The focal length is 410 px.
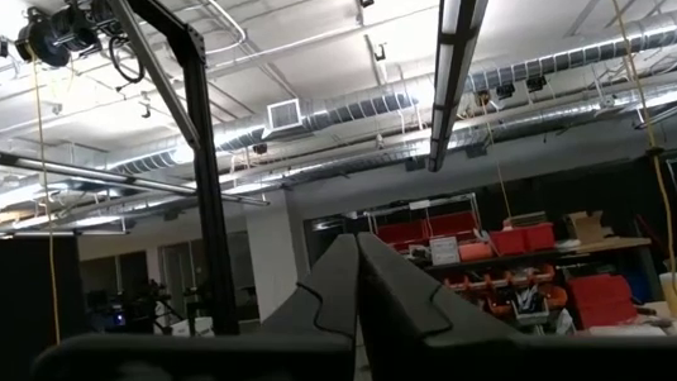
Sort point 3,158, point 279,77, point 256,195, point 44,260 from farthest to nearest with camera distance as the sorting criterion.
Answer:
1. point 256,195
2. point 279,77
3. point 3,158
4. point 44,260

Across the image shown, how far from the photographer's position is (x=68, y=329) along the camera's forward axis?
226.1cm

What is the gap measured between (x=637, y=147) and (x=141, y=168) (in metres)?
5.811

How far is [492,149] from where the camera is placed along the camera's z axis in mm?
5233

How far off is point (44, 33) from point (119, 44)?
0.424 metres

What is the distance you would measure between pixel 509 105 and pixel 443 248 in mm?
2960

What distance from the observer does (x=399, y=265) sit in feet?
0.278

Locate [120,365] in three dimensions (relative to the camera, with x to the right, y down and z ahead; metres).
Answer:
(-0.019, 0.015, 0.034)

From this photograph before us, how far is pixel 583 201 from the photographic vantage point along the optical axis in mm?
5039

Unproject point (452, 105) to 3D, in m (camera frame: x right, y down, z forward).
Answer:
(0.823, -0.617, 3.008)

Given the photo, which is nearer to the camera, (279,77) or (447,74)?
(447,74)

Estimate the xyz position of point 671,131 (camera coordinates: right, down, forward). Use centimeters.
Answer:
(412.5, -74.2, 527.0)

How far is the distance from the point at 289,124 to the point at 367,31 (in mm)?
1209

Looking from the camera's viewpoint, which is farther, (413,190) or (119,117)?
(413,190)

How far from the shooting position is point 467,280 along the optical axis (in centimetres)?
235.5

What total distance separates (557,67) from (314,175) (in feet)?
9.395

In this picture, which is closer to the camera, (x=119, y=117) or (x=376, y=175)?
(x=119, y=117)

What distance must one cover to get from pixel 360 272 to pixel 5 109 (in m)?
4.263

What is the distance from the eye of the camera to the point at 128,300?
4.492 metres

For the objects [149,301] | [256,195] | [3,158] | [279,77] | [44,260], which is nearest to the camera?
[44,260]

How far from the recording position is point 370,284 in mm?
85

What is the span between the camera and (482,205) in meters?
5.125

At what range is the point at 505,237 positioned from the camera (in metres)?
2.361
